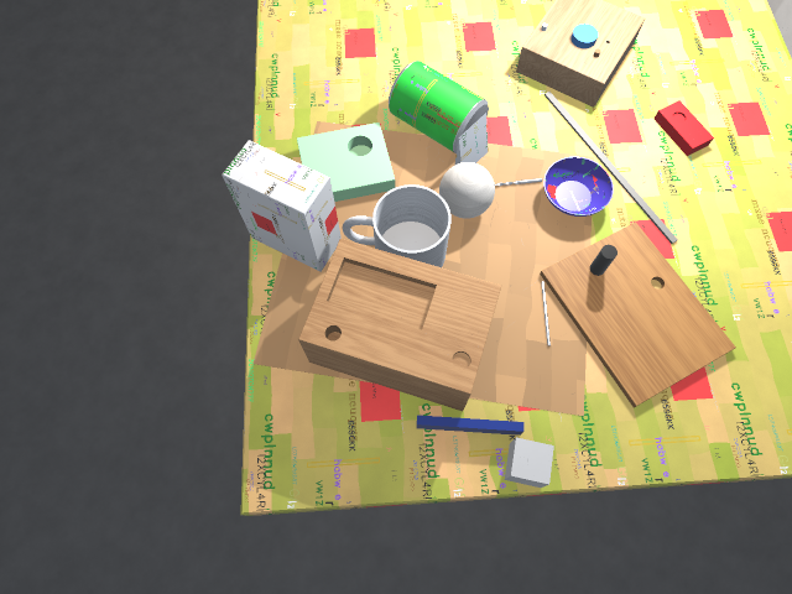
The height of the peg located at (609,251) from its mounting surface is 44 millimeters.
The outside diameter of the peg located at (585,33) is 33 millimeters.
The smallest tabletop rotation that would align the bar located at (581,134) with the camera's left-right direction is 60°.
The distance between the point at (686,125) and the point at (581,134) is 134 millimeters.
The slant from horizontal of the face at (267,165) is 0°.
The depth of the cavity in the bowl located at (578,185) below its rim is 24 millimeters.
